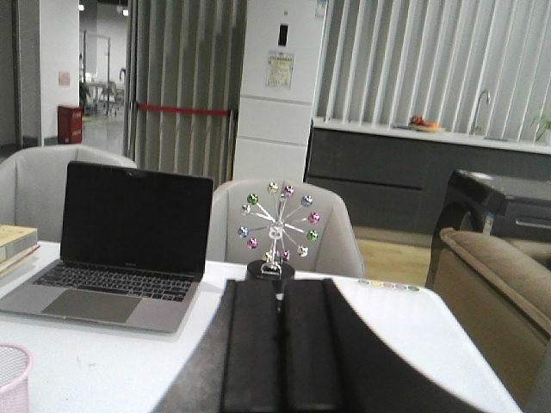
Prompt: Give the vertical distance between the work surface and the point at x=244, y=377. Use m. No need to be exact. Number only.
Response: 0.37

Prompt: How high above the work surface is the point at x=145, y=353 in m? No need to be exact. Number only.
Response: 0.00

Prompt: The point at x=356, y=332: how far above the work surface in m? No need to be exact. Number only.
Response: 0.37

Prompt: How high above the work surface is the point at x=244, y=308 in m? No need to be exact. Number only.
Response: 0.37

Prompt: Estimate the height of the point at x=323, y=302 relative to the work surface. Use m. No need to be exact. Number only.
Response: 0.37

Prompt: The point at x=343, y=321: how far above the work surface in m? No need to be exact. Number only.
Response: 0.37

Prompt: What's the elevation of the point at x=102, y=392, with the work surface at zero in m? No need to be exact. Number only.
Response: 0.00

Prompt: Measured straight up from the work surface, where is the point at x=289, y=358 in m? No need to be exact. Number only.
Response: 0.36

